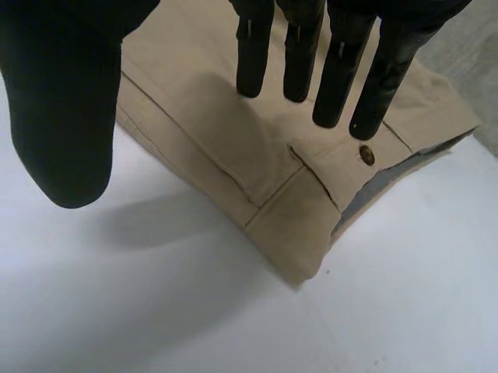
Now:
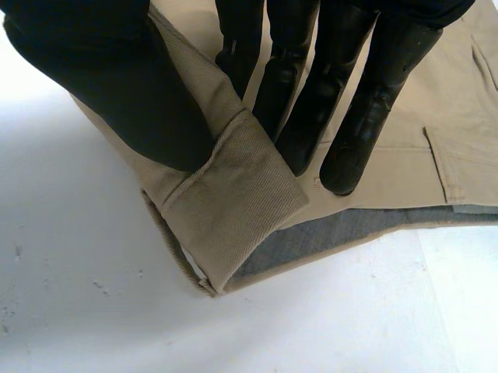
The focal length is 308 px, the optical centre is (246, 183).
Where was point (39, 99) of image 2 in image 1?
out of view
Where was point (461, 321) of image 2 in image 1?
out of view
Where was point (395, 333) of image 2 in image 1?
out of view
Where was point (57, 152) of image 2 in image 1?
out of view
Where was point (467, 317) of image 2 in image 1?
out of view
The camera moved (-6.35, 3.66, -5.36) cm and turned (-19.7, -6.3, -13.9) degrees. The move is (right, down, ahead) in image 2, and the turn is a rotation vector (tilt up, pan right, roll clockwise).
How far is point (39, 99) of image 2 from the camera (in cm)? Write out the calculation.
Same point in image 1: out of view, so can't triangulate
Estimated depth ~ 13.4 cm
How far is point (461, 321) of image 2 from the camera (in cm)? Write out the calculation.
Same point in image 1: out of view, so can't triangulate
Estimated depth ~ 21.9 cm
